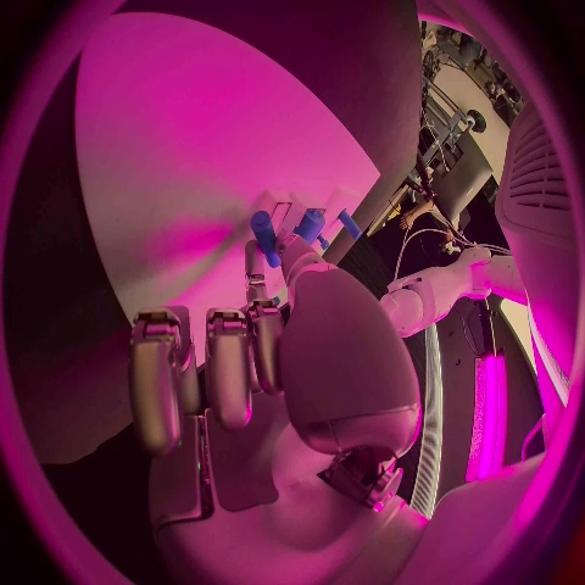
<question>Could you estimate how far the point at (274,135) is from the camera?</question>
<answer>8.1 cm</answer>
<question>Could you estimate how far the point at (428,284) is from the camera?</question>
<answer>29.7 cm</answer>
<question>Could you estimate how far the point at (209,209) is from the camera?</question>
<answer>8.8 cm</answer>
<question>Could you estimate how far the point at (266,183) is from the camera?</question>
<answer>10.7 cm</answer>
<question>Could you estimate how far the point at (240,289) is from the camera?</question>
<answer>20.2 cm</answer>
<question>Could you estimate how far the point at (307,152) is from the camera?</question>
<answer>10.9 cm</answer>
